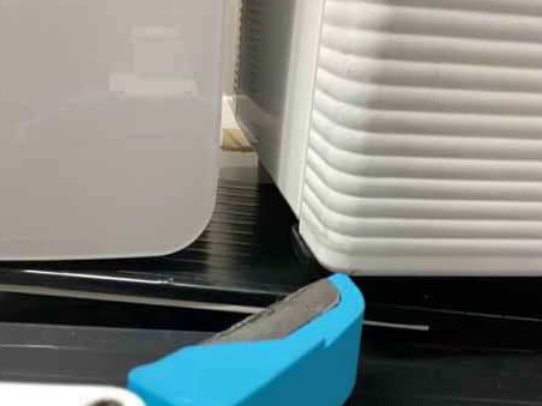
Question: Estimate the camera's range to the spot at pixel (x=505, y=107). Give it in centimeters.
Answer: about 21.3 centimeters

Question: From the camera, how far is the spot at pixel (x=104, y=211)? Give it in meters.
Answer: about 0.261 meters

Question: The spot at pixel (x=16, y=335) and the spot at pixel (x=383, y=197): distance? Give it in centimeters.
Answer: about 17.8 centimeters

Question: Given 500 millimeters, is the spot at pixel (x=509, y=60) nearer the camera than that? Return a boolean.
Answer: true

